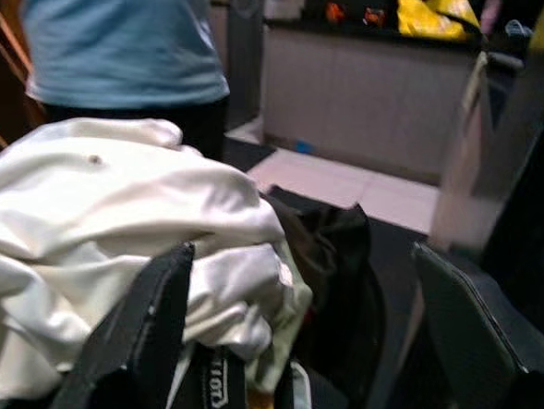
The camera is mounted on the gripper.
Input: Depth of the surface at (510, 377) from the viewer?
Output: 6.8 cm
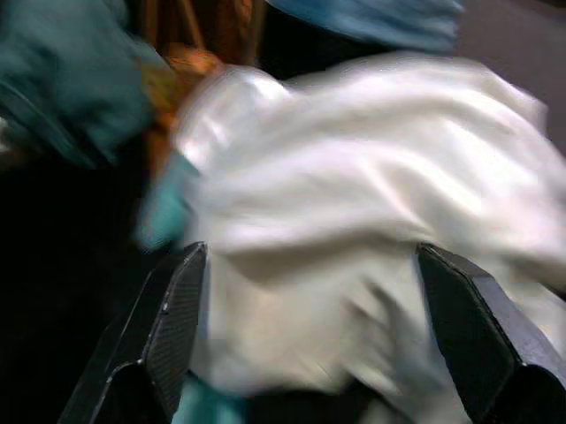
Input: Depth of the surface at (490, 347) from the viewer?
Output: 7.3 cm
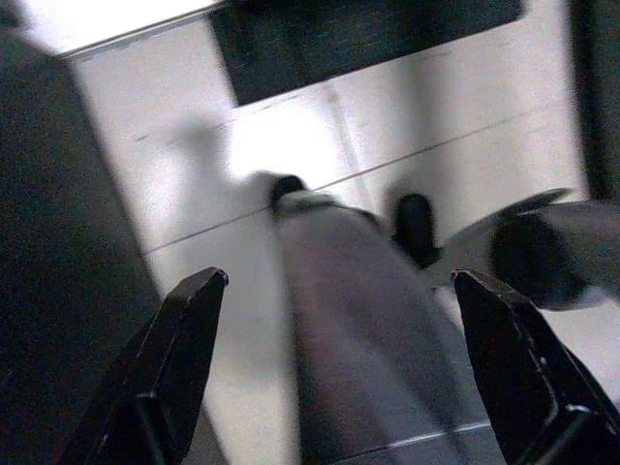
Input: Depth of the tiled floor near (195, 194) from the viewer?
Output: 60.2 cm
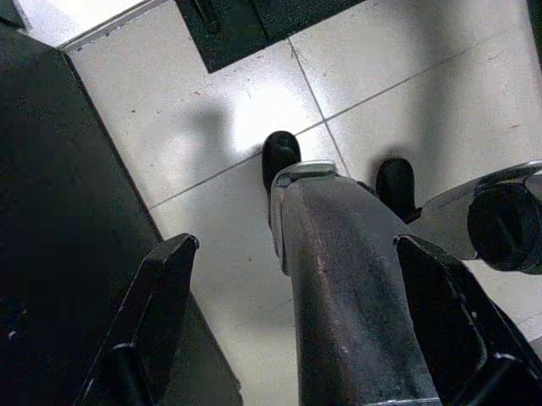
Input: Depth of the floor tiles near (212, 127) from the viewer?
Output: 62.1 cm
